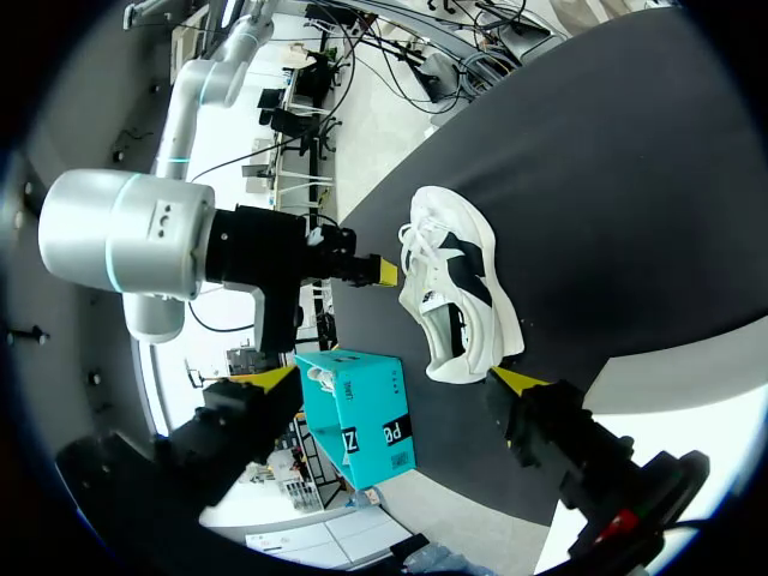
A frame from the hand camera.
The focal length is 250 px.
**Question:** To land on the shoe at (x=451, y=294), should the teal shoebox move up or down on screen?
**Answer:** Up.

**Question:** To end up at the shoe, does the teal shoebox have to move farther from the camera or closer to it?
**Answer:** Closer.

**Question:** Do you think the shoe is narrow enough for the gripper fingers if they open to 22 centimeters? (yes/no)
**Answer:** Yes.

